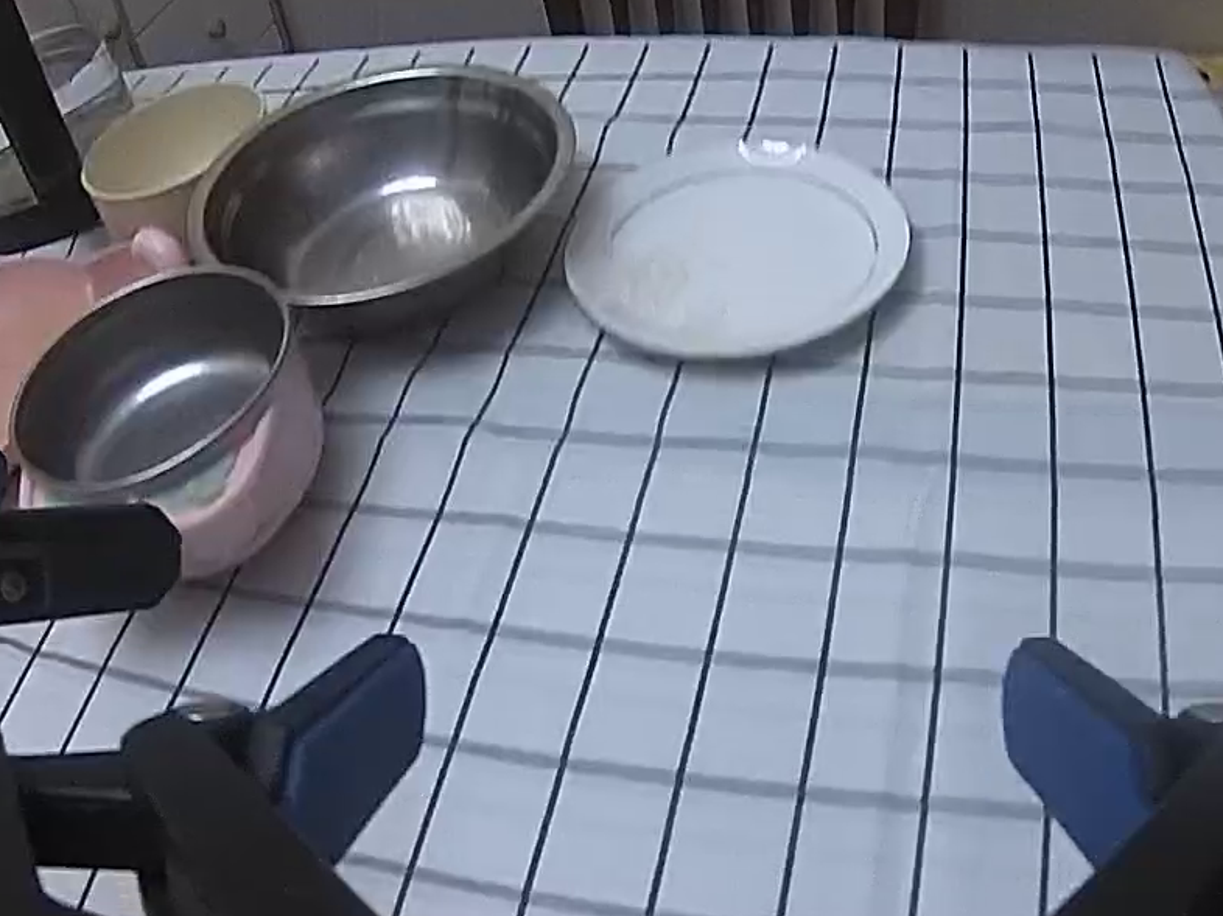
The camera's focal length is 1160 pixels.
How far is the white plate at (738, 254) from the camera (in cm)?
52.2
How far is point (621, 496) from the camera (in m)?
0.44
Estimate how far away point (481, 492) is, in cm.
44.2
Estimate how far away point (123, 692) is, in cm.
38.5
